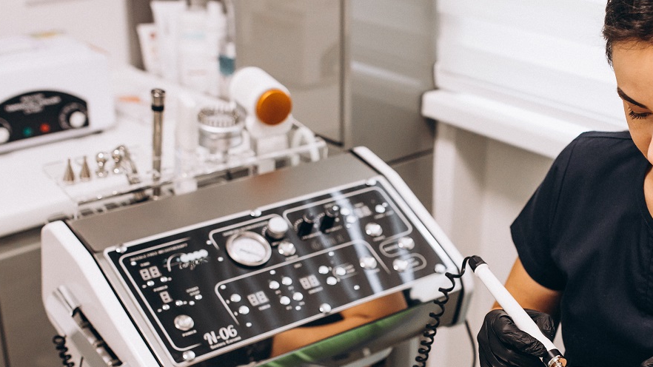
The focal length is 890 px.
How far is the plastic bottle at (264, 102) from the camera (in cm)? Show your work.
Edge pixels: (259, 67), (259, 138)
Actual span ~ 12.4 cm
Span in the image = 138 - 67 = 71 px
Depth = focal length * actual span / span in the image = 890 * 12.4 / 71 = 155.4 cm
